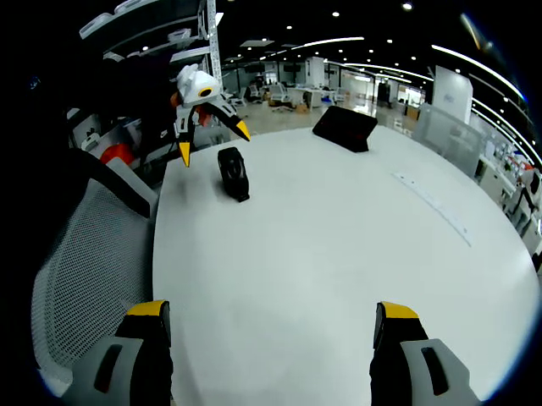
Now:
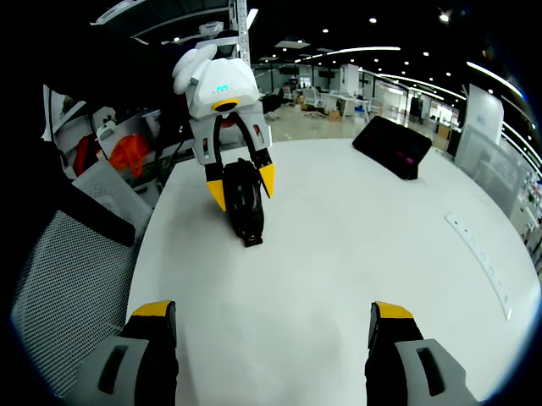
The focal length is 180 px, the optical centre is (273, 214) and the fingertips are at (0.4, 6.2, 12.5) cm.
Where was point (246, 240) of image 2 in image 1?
[238, 198]
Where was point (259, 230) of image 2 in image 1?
[247, 191]
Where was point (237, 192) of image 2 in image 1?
[230, 164]
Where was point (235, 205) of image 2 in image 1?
[228, 174]
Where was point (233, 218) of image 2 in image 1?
[228, 185]
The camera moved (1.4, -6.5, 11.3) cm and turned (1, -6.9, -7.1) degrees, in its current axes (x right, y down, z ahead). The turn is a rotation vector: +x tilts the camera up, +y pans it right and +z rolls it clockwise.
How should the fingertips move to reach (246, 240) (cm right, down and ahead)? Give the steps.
Match in image 1: (238, 198)
Lens distortion: small
Without the rotation = (238, 198) rotated by (-1, 6.9, 7.1) degrees = (262, 199)
Parallax in y = 199 − 240 = -41 px
Pixels from centre = 199 − 214 = -15 px
Depth = (focal length × move down − pixels from centre × move ahead) / parallax = (180 × (-6.5) − (-15) × 11.3) / (-41) = (-1170 − (-169.5)) / (-41) = -1000.5 / (-41) = 24.4 cm
Right of the camera ≈ -3.8 cm
Down from the camera ≈ 3.6 cm
Offset = (right, down, depth) − fingertips = (-3.8, 3.6, 24.4) − (0.4, 6.2, 12.5) = (-4.2, -2.6, 11.9) cm
Between the fingers? no
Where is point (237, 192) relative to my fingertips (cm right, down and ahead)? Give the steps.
Match in image 1: (230, 164)
Lens distortion: too large to triangulate
Estimated depth ≈ 21.3 cm
Right of the camera = (x − centre x) × depth / focal length = (237 − 273) × 21.3 / 180 = -4.3 cm
Down from the camera = (y − centre y) × depth / focal length = (192 − 214) × 21.3 / 180 = -2.6 cm
Offset = (right, down, depth) − fingertips = (-4.3, -2.6, 21.3) − (0.4, 6.2, 12.5) = (-4.7, -8.8, 8.8) cm
Between the fingers? no
